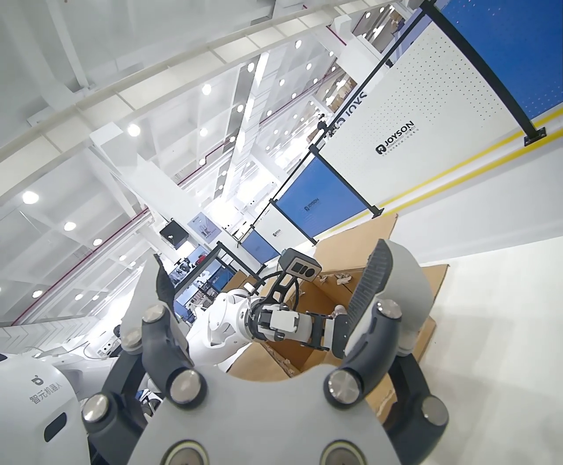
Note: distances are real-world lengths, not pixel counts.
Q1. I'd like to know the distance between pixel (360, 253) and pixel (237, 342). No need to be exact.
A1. 29 cm

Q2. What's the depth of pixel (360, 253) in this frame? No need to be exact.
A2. 44 cm

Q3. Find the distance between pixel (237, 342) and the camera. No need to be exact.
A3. 38 cm

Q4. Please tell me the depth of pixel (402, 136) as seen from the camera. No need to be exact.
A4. 186 cm

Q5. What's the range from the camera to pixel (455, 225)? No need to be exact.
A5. 141 cm

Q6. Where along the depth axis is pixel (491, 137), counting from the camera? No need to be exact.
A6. 145 cm

